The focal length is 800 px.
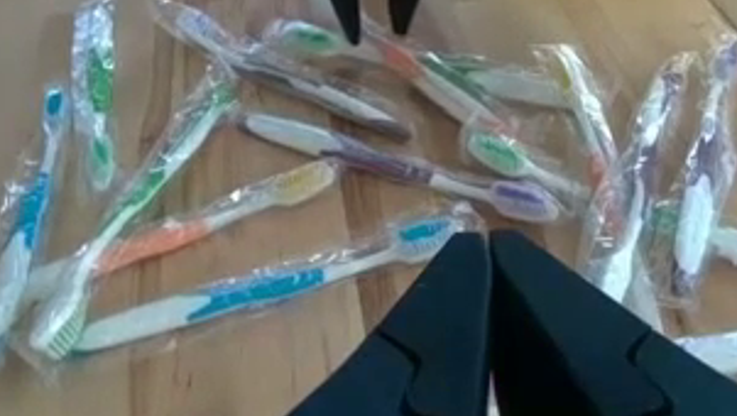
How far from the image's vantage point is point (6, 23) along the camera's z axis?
53.0cm

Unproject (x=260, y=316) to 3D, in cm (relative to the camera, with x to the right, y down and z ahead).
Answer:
(-4.5, 4.5, 34.6)

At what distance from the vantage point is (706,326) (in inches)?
12.36

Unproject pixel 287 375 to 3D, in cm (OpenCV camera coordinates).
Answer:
(-3.1, 6.5, 32.6)

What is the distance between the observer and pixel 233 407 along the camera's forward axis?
12.61 inches

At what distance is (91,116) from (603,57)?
0.943ft

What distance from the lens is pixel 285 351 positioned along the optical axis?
1.096 feet

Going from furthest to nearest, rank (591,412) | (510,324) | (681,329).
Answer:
(681,329) → (510,324) → (591,412)

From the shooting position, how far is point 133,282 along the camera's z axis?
36.8cm

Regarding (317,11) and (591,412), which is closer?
(591,412)

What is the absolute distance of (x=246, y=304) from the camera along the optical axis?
34.8cm

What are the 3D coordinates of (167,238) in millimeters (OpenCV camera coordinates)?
(-92, 13, 378)

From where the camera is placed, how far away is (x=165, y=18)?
50.8cm

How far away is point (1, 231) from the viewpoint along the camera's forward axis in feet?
1.309

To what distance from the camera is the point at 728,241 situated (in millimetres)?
334

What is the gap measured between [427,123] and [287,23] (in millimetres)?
130

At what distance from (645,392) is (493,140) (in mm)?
326

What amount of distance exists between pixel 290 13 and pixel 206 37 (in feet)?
0.183

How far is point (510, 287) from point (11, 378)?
30.9cm

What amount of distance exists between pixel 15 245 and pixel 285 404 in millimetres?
154

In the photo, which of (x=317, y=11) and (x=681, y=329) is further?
(x=317, y=11)

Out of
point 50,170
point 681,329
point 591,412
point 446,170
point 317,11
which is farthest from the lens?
point 317,11

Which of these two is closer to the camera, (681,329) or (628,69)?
(681,329)
